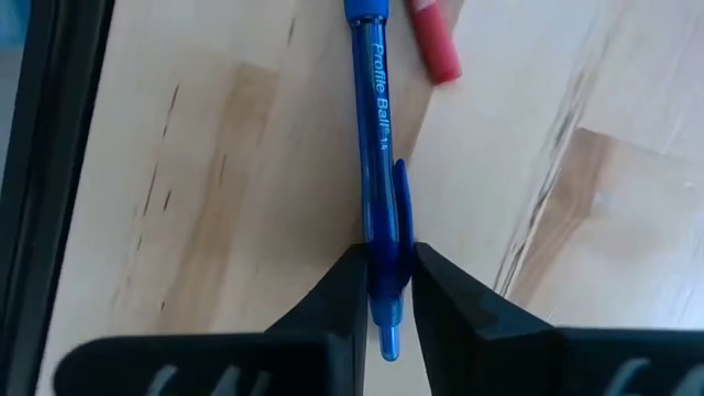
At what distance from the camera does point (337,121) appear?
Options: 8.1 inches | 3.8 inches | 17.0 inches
3.8 inches
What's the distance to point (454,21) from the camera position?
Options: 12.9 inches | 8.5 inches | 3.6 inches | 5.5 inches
3.6 inches
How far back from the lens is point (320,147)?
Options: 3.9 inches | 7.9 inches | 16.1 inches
3.9 inches
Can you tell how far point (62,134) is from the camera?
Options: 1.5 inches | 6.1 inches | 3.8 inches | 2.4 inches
3.8 inches
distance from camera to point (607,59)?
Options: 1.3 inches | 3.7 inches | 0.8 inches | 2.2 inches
3.7 inches
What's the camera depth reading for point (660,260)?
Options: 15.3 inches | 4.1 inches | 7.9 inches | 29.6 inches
4.1 inches
